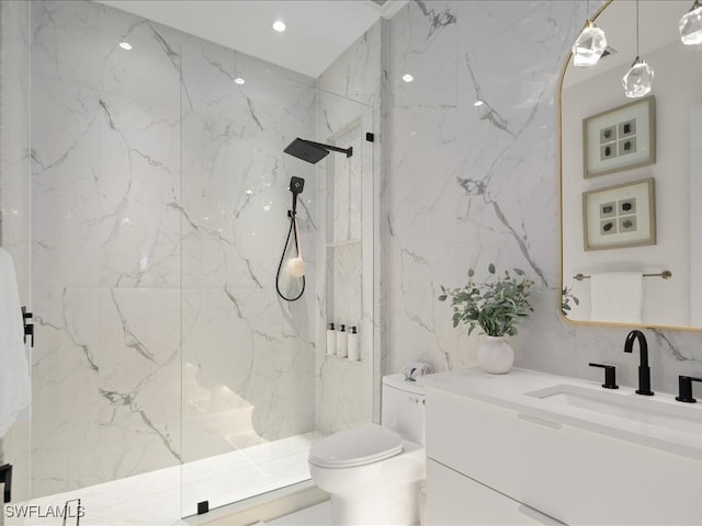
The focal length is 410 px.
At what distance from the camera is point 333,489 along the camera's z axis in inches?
64.6

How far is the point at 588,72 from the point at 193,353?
2130 mm

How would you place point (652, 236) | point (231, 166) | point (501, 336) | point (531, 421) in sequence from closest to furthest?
point (531, 421) → point (652, 236) → point (501, 336) → point (231, 166)

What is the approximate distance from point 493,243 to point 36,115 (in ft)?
7.84

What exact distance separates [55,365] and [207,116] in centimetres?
154

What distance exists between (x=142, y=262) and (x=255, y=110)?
106 centimetres

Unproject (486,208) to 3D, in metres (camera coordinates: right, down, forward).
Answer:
(0.61, -0.25, 1.88)

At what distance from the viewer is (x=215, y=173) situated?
216 centimetres

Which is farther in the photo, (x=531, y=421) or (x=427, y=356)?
(x=427, y=356)

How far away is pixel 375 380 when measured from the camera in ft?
8.10

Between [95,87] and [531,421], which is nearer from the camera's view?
[531,421]

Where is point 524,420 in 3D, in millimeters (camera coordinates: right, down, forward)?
(469, 424, 1117)

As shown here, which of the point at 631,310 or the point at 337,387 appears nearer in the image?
the point at 631,310

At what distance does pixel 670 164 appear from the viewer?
1.27 meters

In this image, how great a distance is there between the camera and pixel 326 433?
240 centimetres

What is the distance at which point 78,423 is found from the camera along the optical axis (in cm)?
221

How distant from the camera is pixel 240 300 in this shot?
2.19 m

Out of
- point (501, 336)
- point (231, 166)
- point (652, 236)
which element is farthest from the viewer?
point (231, 166)

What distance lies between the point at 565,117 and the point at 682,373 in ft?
3.14

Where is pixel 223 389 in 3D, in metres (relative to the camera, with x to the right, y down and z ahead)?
(-0.67, 0.66, 2.16)

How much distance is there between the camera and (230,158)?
7.16 feet

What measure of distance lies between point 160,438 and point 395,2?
2.80 m

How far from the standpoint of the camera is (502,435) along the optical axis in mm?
1175
